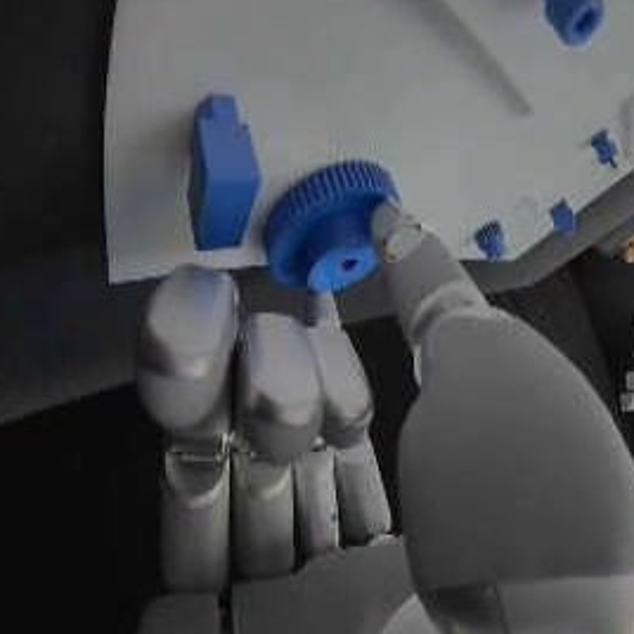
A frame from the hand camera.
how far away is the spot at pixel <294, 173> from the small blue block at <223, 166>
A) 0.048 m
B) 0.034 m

A

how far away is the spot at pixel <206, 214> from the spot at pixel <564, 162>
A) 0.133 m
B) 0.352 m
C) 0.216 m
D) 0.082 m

C

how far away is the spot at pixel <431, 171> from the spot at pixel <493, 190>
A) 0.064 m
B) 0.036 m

A

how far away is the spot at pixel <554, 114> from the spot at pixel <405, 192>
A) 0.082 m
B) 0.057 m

A

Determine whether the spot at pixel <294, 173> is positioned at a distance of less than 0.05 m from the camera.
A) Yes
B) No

B

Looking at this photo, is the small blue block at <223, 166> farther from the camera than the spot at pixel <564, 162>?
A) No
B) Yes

A

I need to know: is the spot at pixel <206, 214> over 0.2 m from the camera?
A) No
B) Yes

A

